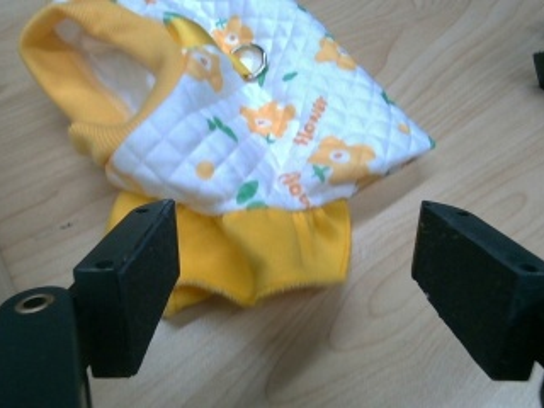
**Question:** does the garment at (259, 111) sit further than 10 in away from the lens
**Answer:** no

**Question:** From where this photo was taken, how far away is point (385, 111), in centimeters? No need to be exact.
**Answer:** 18 cm

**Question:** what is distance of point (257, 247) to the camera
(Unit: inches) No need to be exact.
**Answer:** 5 in

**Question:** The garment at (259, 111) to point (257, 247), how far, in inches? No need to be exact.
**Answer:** 4 in

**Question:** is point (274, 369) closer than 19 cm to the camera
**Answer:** yes

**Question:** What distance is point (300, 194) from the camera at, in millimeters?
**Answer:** 150 mm

